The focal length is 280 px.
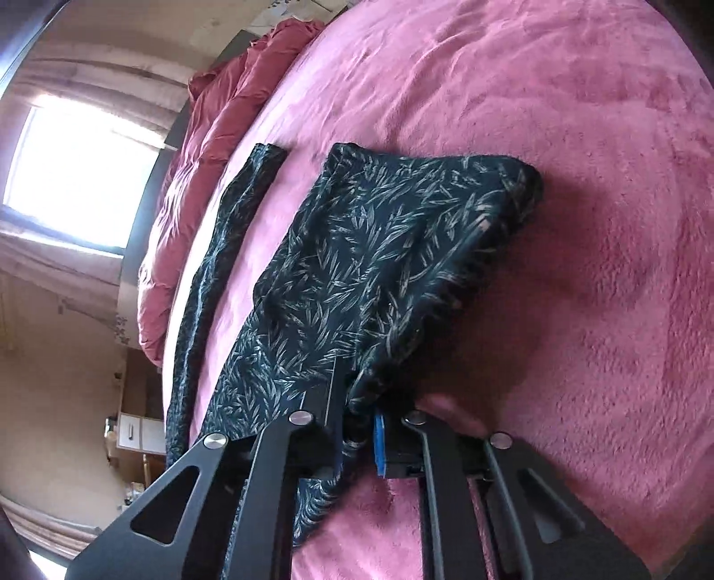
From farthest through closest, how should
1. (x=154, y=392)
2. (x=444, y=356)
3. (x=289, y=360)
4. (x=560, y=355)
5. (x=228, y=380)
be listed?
1. (x=154, y=392)
2. (x=228, y=380)
3. (x=289, y=360)
4. (x=444, y=356)
5. (x=560, y=355)

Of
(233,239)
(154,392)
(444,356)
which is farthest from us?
(154,392)

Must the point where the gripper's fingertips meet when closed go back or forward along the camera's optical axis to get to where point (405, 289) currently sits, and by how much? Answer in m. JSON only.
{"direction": "back", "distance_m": 0.021}

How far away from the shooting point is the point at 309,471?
7.2cm

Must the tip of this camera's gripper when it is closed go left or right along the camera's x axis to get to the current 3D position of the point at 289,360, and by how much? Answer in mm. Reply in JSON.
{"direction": "left", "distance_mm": 42}

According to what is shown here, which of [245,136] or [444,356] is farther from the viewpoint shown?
[245,136]

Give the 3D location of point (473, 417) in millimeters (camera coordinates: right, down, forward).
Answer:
(42, 43, 87)

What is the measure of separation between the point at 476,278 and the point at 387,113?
0.154 m

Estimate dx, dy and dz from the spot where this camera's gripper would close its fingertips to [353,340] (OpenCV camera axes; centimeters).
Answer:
(-0.3, -1.7, 0.1)

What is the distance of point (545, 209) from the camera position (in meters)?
0.082

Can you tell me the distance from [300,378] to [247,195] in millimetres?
247

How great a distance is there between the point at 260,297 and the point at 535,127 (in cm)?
19.9

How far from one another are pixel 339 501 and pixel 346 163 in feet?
0.668

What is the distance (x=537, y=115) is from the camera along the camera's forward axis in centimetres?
8.6

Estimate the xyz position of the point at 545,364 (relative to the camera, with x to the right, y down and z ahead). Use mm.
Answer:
(62, 22, 73)

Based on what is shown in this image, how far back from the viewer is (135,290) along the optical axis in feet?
4.903

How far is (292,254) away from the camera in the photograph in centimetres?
18.2

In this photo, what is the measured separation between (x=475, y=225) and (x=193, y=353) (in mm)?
374

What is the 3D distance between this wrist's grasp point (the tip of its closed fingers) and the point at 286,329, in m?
0.065

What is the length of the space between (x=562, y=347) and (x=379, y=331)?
2.86 inches

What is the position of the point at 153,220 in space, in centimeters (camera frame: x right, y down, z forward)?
(-133.4, -51.6, 138.7)

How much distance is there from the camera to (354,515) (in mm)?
105

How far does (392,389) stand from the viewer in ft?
0.329

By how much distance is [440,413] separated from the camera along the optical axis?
9.7 cm

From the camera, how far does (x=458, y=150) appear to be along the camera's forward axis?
0.389ft

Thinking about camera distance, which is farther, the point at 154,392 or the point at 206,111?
the point at 154,392

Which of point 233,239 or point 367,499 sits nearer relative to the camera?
point 367,499
